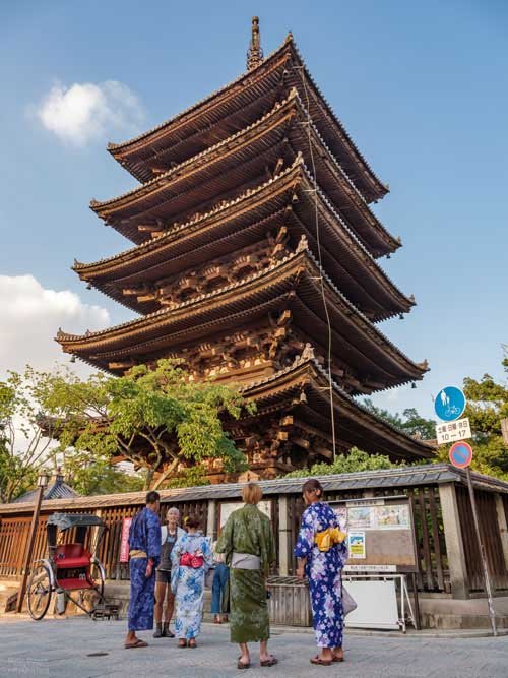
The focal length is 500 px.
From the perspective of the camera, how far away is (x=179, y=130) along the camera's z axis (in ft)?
67.1

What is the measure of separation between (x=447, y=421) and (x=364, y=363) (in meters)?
12.1

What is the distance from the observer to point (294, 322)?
51.9 feet

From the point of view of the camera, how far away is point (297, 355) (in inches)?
633

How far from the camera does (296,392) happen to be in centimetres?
1263

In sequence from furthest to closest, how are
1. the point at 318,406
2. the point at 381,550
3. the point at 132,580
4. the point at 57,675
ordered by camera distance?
the point at 318,406, the point at 381,550, the point at 132,580, the point at 57,675

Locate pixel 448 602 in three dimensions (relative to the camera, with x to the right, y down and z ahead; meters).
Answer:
(2.54, 3.44, 6.51)

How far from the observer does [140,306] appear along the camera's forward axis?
2089 centimetres

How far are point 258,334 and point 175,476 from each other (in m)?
5.04

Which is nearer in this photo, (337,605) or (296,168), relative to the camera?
(337,605)

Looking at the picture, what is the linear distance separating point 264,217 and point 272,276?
3.50 meters

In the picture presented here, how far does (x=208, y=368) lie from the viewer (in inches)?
675

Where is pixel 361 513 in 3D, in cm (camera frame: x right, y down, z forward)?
(155, 252, 719)

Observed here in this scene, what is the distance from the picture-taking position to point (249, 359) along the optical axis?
16188 millimetres

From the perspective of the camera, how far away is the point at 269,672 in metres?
3.71

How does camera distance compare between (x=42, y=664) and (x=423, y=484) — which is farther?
(x=423, y=484)

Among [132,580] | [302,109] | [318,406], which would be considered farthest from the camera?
[302,109]

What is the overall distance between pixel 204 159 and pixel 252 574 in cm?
1637

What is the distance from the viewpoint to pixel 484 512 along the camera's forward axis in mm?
7844

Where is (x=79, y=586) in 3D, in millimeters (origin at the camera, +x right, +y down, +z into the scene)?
(-3209, 4546, 9172)

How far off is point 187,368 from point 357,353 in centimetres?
611

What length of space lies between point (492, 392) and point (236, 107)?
15287 mm

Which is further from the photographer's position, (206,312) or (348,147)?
(348,147)
